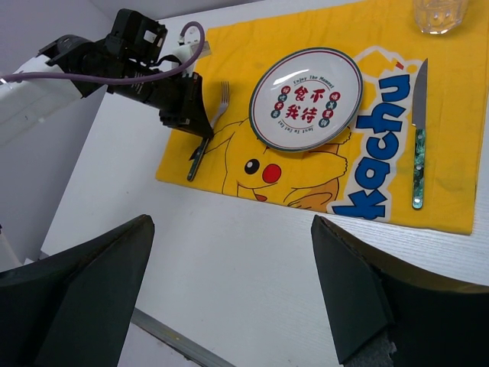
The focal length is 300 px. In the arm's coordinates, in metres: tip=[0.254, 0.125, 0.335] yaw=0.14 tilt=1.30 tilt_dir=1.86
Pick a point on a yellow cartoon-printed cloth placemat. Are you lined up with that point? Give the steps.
Yellow cartoon-printed cloth placemat: at (325, 179)
Going straight down, the gripper lands at: (349, 276)
Gap right in the image ≈ -0.020 m
Gap up in the image ≈ 0.147 m
Image right, in the arm's axes = (cos(yaw), sin(yaw)) = (cos(0.14), sin(0.14)) = (0.990, 0.140)
Image up, in the arm's axes = (-sin(yaw), cos(yaw)) = (-0.140, 0.990)
Move = gap right * image right + gap up * image up = -0.020 * (0.990, 0.140) + 0.147 * (-0.140, 0.990) = (-0.040, 0.143) m
Goal = tip + move = (0.254, 0.125) + (-0.040, 0.143) = (0.214, 0.268) m
Distance to move = sqrt((-0.040)^2 + 0.143^2) = 0.148 m
Lined up (within 0.02 m)? 0.148 >= 0.02, so no
